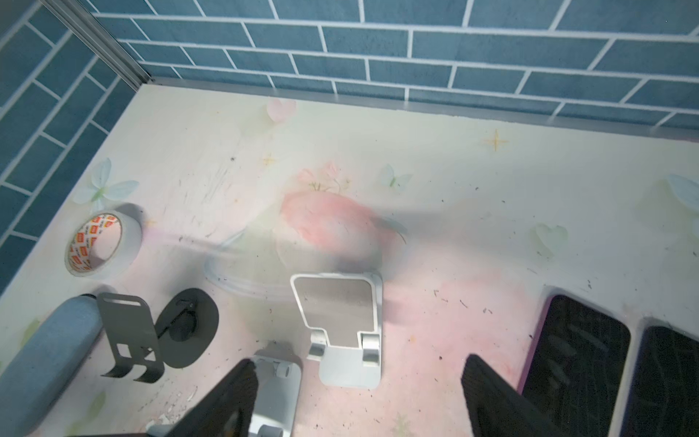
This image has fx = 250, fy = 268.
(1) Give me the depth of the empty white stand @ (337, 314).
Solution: 0.206 m
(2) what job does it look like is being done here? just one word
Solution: placing
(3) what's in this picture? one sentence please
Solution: a gripper's dark fingers hover over a pale patterned table with a few empty phone stands, a roll of tape, a blue rounded object and two dark phone-like slabs.
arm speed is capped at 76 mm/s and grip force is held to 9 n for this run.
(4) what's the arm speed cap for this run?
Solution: 76 mm/s
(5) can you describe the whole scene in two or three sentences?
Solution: a pale tabletop with faded pink flowers and butterflies sits against blue brick-patterned walls. a white stand is open near the middle, with another white one and a dark grey one to its left, plus a tape roll and a blue rounded object. two dark phone-like slabs lie on the right, and blurry black gripper fingers show at the bottom.
